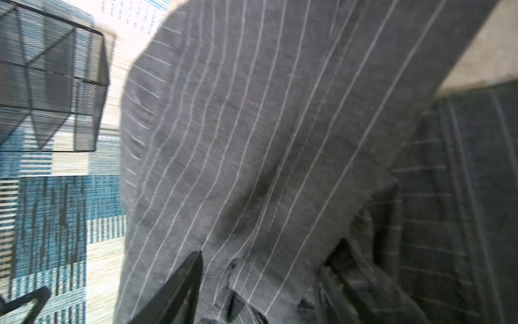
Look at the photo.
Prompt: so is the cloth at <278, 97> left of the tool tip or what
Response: No

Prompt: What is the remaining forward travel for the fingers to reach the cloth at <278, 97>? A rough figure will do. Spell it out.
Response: Thirty-eight millimetres

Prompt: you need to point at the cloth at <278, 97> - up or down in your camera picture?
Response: Up

